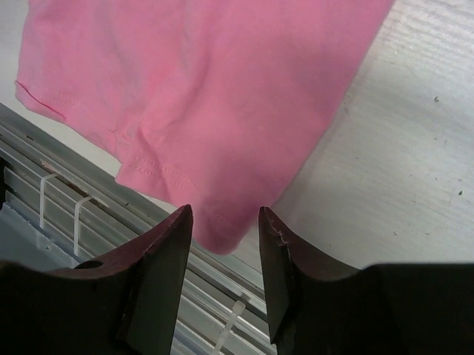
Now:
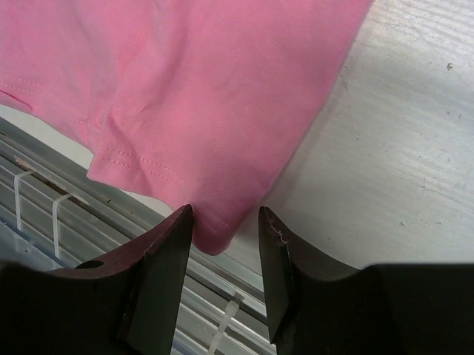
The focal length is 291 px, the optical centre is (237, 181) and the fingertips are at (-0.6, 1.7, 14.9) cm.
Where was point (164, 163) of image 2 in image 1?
[183, 173]
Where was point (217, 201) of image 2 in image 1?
[228, 207]
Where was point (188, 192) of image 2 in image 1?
[202, 199]
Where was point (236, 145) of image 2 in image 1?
[250, 159]
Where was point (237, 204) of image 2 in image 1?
[247, 210]
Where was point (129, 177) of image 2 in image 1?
[152, 183]
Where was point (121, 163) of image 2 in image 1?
[145, 171]
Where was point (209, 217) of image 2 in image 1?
[219, 221]
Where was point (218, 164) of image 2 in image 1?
[233, 175]
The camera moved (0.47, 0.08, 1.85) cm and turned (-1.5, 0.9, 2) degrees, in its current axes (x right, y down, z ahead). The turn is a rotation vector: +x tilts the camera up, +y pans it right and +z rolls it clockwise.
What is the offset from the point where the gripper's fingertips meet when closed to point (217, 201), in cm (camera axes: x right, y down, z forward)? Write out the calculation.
Same point in image 1: (228, 207)
Lens distortion: small
Without the rotation = (228, 207) rotated by (1.5, -0.9, -2) degrees = (224, 200)
Parallax in x = 224 - 217 = 7 px, too small to triangulate
Depth ~ 15.6 cm
Right of the camera = (x - centre x) * depth / focal length = (217 - 237) * 15.6 / 291 = -1.1 cm
Down from the camera = (y - centre y) * depth / focal length = (201 - 181) * 15.6 / 291 = 1.1 cm
From the fingertips = (right, down, depth) - fingertips = (-1.1, 1.1, 15.6) - (-0.6, 1.7, 14.9) = (-0.5, -0.6, 0.7) cm
Between the fingers? maybe
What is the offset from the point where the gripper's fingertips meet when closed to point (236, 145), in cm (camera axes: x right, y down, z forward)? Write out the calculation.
Same point in image 1: (250, 159)
Lens distortion: small
Without the rotation = (250, 159) rotated by (1.5, -0.9, -2) degrees = (245, 151)
Parallax in x = 245 - 236 = 9 px, too small to triangulate
Depth ~ 14.2 cm
Right of the camera = (x - centre x) * depth / focal length = (236 - 237) * 14.2 / 291 = 0.0 cm
Down from the camera = (y - centre y) * depth / focal length = (145 - 181) * 14.2 / 291 = -1.8 cm
From the fingertips = (right, down, depth) - fingertips = (0.0, -1.8, 14.2) - (-0.6, 1.7, 14.9) = (0.6, -3.5, -0.7) cm
Between the fingers? no
